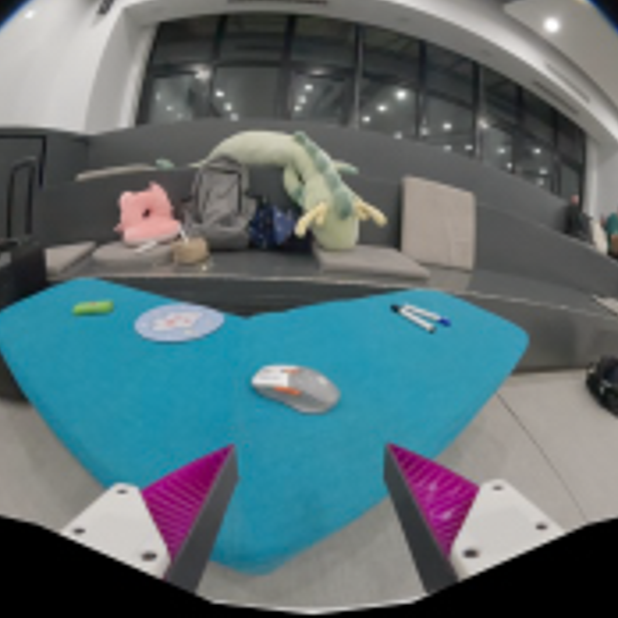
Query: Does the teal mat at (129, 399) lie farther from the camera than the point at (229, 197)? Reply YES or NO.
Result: NO
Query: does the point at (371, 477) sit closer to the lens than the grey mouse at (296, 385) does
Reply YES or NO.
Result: YES
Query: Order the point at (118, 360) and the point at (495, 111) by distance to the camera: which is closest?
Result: Closer: the point at (118, 360)
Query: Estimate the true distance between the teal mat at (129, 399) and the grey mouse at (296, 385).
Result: Just about 24.7 centimeters.
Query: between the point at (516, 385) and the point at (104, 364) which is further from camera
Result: The point at (516, 385), by depth.
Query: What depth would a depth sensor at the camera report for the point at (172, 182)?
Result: The depth is 135.7 centimeters.
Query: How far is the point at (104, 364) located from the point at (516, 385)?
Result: Around 166.8 centimeters, point to point.
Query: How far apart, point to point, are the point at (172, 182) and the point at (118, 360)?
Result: Best guess: 119.6 centimeters.
